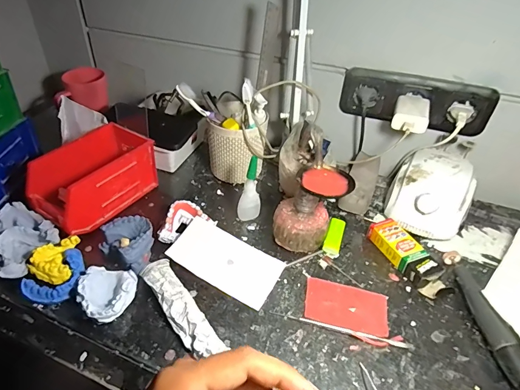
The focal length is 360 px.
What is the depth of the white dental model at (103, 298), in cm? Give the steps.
Edge pixels: (76, 294), (135, 294)
Real span ~ 7.0 cm
Apparent span = 135 - 76 = 59 px
Depth = focal length * real span / apparent span = 360 * 7.0 / 59 = 42.7 cm
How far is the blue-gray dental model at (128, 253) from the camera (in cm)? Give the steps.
Edge pixels: (135, 215), (135, 273)
Real span ~ 7.8 cm
Apparent span = 273 - 215 = 58 px
Depth = focal length * real span / apparent span = 360 * 7.8 / 58 = 48.4 cm
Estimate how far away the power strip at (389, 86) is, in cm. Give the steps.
Edge pixels: (342, 84), (493, 113)
Real span ~ 24.1 cm
Apparent span = sqrt((493 - 342)**2 + (113 - 84)**2) = 154 px
Depth = focal length * real span / apparent span = 360 * 24.1 / 154 = 56.3 cm
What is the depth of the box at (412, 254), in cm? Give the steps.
Edge pixels: (373, 223), (443, 290)
Real span ~ 13.1 cm
Apparent span = sqrt((443 - 373)**2 + (290 - 223)**2) = 97 px
Depth = focal length * real span / apparent span = 360 * 13.1 / 97 = 48.6 cm
